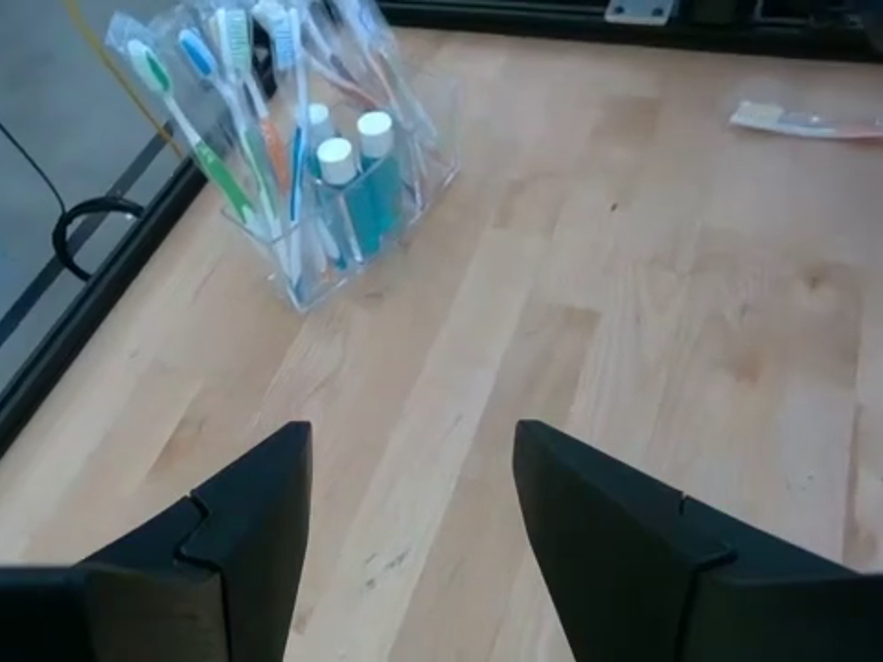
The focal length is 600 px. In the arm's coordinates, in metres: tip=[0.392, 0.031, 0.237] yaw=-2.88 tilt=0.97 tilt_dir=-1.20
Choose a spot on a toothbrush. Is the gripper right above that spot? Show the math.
Toothbrush: pixel (148, 65)
Going straight down, the gripper lands at: (449, 643)
Gap right in the image ≈ -0.134 m
Gap up in the image ≈ 0.262 m
Image right, in the arm's axes = (cos(yaw), sin(yaw)) = (cos(-2.88), sin(-2.88)) = (-0.966, -0.259)
Image up, in the arm's axes = (-sin(yaw), cos(yaw)) = (0.259, -0.966)
Move = gap right × image right + gap up × image up = -0.134 × (-0.966, -0.259) + 0.262 × (0.259, -0.966) = (0.197, -0.218) m
Goal = tip + move = (0.392, 0.031) + (0.197, -0.218) = (0.589, -0.187) m
Distance to move = √(0.197² + (-0.218)²) = 0.294 m
Lined up (within 0.02 m)? 0.294 ≥ 0.02, so no
